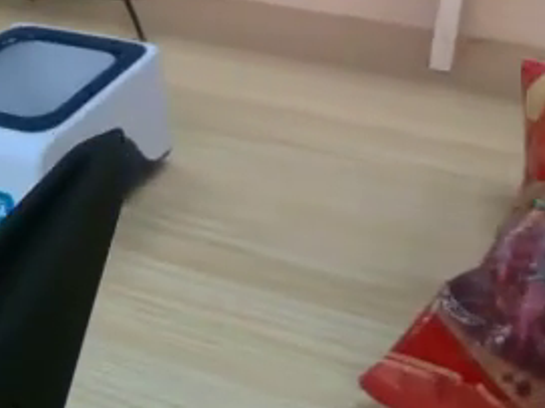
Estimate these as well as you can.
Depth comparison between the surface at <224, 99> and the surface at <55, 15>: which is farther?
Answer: The surface at <55, 15>
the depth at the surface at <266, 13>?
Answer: Approx. 62.6 cm
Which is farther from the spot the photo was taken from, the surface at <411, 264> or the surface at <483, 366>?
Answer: The surface at <411, 264>
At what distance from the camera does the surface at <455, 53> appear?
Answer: Approx. 54.6 cm
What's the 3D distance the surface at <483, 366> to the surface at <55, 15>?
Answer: Approx. 53.3 cm
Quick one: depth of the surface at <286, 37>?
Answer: Approx. 57.7 cm
